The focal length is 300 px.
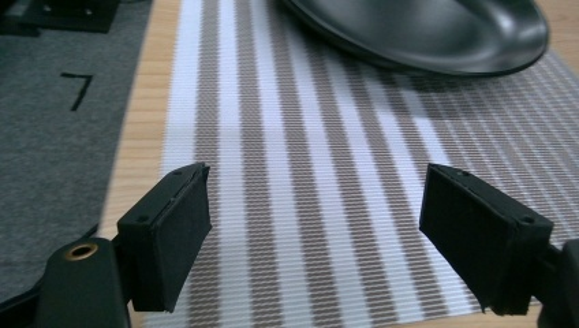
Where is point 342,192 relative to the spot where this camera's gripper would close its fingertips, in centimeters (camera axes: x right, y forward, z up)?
(1.6, 2.9, -0.6)

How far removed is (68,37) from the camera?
1052 mm

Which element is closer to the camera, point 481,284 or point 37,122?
point 481,284

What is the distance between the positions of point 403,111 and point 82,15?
1.351 meters

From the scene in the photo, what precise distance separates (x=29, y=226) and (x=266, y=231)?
33.58 inches

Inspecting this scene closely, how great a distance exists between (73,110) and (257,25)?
944 mm

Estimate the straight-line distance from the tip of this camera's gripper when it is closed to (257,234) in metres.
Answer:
0.034

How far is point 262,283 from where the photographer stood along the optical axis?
0.115 m

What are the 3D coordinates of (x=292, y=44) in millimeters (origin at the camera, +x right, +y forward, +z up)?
(2, 198, 80)

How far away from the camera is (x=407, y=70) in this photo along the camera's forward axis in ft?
0.573

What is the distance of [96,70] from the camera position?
0.995m

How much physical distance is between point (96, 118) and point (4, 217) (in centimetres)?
34.1

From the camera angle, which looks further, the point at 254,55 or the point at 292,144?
the point at 254,55

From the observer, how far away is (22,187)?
75.1cm

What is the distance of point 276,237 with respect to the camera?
0.414ft

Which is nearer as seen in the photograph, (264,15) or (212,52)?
(212,52)

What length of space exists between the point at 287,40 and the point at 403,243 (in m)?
0.146

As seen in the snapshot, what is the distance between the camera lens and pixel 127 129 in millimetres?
144

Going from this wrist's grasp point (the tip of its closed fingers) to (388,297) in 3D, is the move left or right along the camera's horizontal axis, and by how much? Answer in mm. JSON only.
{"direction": "right", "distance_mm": 30}

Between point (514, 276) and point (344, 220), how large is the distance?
74 mm

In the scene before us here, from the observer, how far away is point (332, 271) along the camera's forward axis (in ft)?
0.400

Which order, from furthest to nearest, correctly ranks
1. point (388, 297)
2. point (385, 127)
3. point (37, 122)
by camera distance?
point (37, 122), point (385, 127), point (388, 297)

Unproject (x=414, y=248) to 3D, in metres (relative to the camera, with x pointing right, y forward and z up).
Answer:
(0.056, 0.133, -0.038)

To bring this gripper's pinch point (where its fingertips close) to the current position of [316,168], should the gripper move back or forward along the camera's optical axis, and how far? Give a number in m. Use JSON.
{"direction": "forward", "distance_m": 0.034}

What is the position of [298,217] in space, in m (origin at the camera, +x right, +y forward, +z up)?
(0.004, 0.132, -0.024)

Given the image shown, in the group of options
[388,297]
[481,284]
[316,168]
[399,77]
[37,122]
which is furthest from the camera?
[37,122]

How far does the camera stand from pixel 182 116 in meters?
0.152
